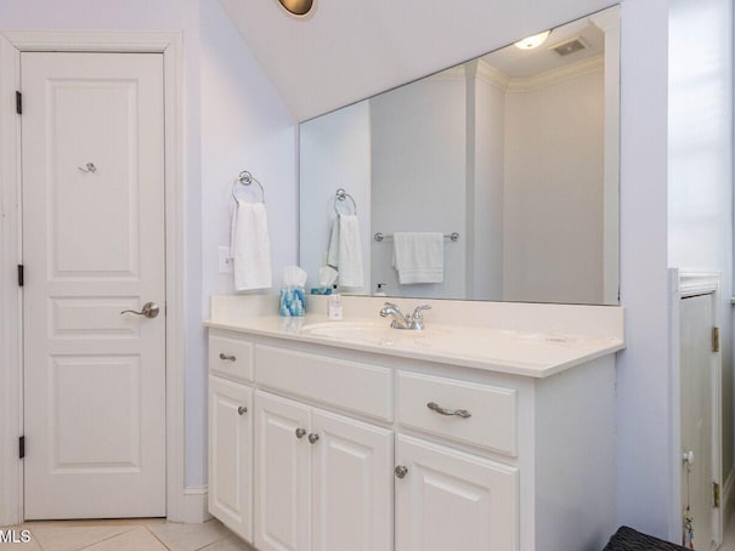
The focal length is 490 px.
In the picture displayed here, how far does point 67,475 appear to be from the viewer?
210 cm

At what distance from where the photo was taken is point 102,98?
2.09 metres

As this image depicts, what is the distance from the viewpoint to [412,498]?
1.24 meters

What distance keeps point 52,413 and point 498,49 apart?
231cm

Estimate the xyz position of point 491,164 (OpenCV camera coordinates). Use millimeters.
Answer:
(456, -409, 1775)

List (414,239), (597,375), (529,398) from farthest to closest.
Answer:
(414,239) > (597,375) > (529,398)

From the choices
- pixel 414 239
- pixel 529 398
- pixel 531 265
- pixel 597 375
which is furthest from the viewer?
pixel 414 239

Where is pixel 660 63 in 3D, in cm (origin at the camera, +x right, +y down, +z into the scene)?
(83, -60, 136)

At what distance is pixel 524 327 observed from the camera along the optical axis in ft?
5.32

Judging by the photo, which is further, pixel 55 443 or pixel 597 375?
pixel 55 443

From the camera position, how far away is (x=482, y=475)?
3.64 ft

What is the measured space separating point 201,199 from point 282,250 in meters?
0.49

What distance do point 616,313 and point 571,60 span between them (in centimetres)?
81

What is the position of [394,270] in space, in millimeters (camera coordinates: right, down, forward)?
(116, -24, 2088)

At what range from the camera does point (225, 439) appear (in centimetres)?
192

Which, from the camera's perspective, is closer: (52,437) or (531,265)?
(531,265)

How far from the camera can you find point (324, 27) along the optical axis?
202cm

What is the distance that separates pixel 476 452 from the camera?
113 centimetres

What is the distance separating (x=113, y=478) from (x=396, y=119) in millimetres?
1962

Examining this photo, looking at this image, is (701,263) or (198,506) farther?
(198,506)

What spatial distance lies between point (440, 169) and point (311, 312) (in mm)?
946

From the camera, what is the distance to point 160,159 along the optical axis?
2.10 metres

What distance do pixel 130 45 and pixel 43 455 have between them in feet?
5.85
